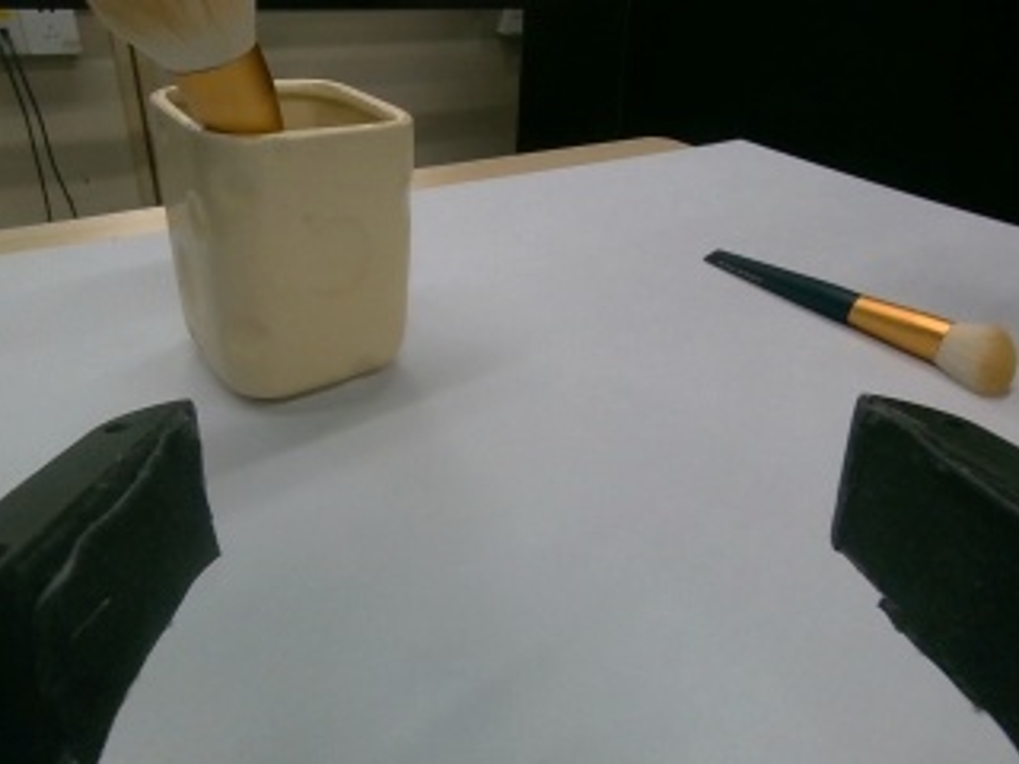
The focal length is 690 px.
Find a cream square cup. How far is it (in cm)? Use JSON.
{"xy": [285, 198], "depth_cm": 23.5}
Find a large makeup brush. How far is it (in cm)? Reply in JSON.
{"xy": [969, 348], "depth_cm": 32.8}
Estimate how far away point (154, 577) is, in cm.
7.4
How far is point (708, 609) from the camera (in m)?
0.213
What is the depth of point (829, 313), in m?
0.381
